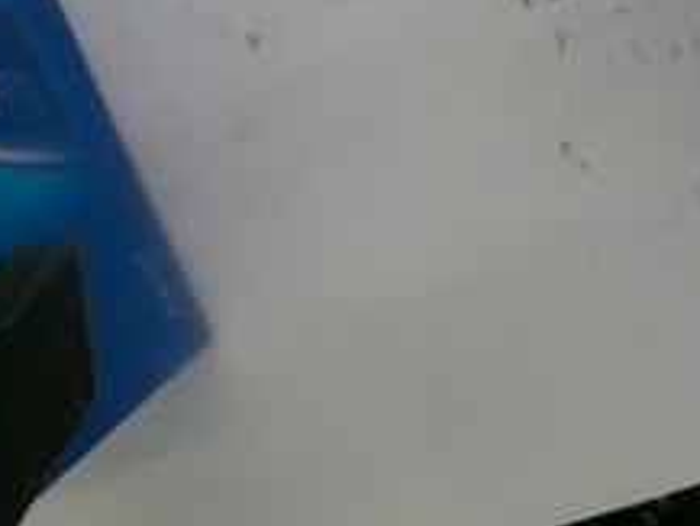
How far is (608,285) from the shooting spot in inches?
12.16

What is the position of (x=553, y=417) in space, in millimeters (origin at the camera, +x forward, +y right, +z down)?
(323, 92, 70)

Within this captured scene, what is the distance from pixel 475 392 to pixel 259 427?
0.10 metres

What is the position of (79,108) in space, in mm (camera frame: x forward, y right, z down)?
(290, -115, -66)

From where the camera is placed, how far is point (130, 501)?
0.36 meters

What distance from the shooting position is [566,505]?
331 mm

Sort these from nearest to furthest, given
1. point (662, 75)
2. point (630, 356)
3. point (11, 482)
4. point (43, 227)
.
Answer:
point (11, 482) → point (43, 227) → point (662, 75) → point (630, 356)

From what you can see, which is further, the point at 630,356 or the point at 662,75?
the point at 630,356

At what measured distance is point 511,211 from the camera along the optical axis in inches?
12.10

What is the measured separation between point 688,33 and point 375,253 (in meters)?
0.16

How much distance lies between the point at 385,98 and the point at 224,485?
0.663 ft

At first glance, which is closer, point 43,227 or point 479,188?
point 43,227

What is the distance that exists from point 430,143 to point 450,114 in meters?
0.01

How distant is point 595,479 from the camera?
0.33 meters

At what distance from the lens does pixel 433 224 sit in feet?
1.02

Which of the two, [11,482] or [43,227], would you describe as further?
[43,227]

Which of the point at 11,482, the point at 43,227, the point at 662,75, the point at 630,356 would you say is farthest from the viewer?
the point at 630,356

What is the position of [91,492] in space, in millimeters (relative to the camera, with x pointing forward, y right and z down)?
(361, -132, 116)

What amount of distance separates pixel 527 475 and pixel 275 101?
20.6 cm

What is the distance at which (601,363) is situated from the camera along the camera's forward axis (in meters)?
0.32

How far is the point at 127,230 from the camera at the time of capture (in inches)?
11.47

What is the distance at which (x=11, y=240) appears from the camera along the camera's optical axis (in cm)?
21.8

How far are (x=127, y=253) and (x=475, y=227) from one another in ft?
0.49
